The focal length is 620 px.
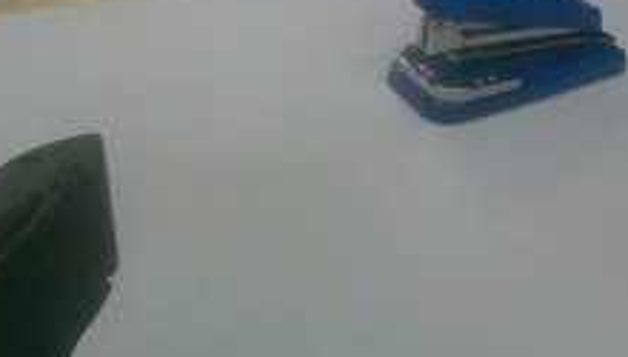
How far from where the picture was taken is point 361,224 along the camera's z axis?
0.810 ft

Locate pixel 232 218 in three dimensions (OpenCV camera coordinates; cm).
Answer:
(-3.2, 1.5, 24.9)

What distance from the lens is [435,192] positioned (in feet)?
0.856

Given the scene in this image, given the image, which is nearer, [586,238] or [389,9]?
[586,238]

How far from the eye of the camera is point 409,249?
0.236 m

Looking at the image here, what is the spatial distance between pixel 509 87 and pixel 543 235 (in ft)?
0.304

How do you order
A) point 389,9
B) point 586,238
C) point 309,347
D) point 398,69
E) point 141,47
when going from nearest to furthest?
1. point 309,347
2. point 586,238
3. point 398,69
4. point 141,47
5. point 389,9

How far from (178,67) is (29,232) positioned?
28.0cm

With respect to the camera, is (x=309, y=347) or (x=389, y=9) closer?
(x=309, y=347)

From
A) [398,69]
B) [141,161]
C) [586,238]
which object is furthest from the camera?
[398,69]

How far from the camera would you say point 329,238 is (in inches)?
9.47

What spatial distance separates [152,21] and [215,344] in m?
0.243

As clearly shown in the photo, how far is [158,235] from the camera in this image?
0.791ft

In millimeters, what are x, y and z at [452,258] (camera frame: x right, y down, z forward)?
(52, 30, 233)

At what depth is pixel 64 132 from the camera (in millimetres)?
293

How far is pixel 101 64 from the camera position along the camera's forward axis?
341 millimetres

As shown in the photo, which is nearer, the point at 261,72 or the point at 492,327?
the point at 492,327

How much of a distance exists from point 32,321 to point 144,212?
7.16 inches

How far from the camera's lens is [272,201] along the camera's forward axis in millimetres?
256

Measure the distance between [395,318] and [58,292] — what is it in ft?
0.494

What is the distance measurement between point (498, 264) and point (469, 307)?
0.024 metres

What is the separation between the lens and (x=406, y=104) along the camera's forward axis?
31.3 centimetres

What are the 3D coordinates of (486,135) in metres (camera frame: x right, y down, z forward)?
(0.082, -0.021, 0.292)
